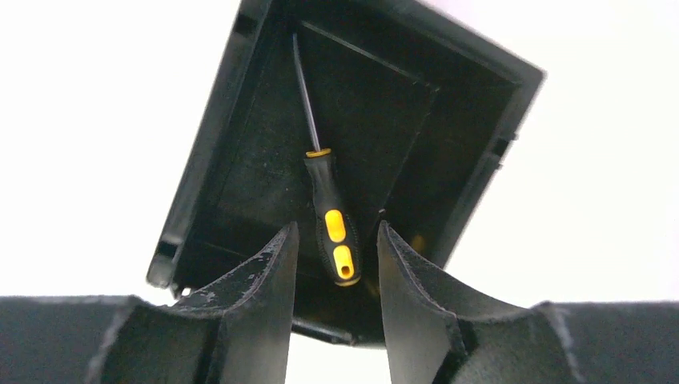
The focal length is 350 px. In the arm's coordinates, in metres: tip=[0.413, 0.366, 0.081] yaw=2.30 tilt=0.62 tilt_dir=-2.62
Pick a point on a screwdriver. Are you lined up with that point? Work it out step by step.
Screwdriver: at (335, 230)
Where the gripper would land if lowered straight down: (325, 195)
Offset right in the image ≈ 0.005 m
Offset up in the image ≈ -0.017 m
Image right, in the arm's axes = (cos(yaw), sin(yaw)) = (cos(2.30), sin(2.30)) = (-0.666, 0.746)
Image up, in the arm's axes = (-sin(yaw), cos(yaw)) = (-0.746, -0.666)
Move = offset right * image right + offset up * image up = 0.005 * (-0.666, 0.746) + (-0.017) * (-0.746, -0.666) = (0.009, 0.015) m
Goal = tip + move = (0.413, 0.366) + (0.009, 0.015) = (0.422, 0.381) m
Length of the move = sqrt(0.009^2 + 0.015^2) = 0.017 m
Lined up (within 0.02 m)? 0.017 < 0.02, so yes
